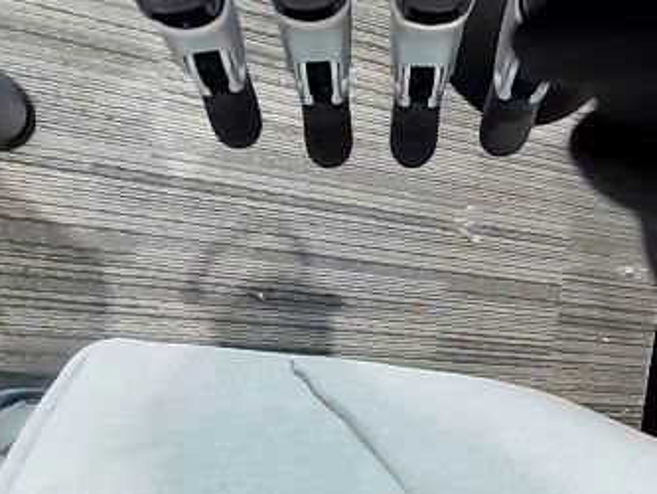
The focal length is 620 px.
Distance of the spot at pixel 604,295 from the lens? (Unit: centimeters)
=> 87.8
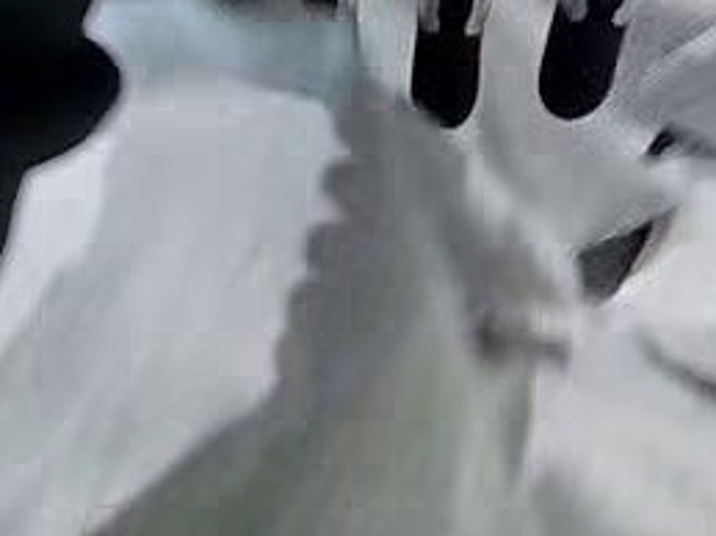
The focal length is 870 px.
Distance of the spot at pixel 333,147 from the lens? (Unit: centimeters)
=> 15.5
